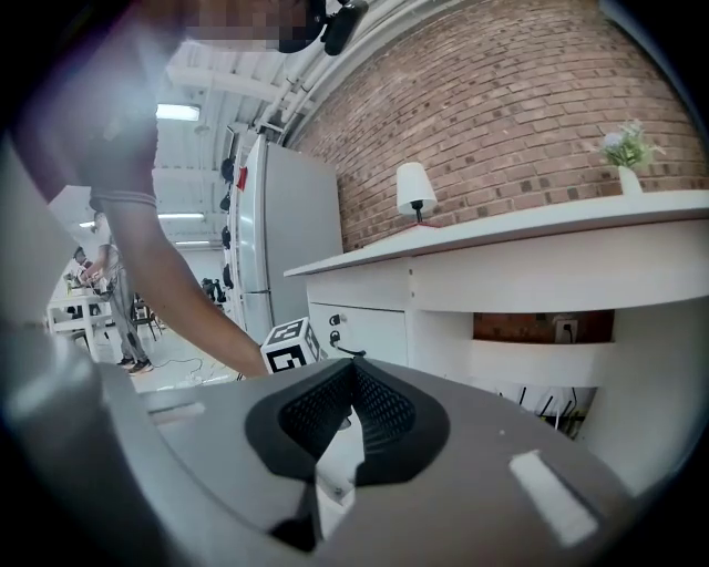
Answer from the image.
> the spot at (479, 334) or the spot at (279, 333) nearer to camera
The spot at (279, 333).
> Give the depth of the spot at (288, 134) relative to the camera.
Around 169.6 centimeters.
> i need the depth for the spot at (246, 154)
Around 112.4 centimeters.
> Estimate the true distance between the spot at (279, 333) and the spot at (447, 280).
Around 24.3 centimeters.
> Depth check: is the spot at (227, 173) in front of the spot at (447, 280) from the camera's point of view? Return a boolean.
False
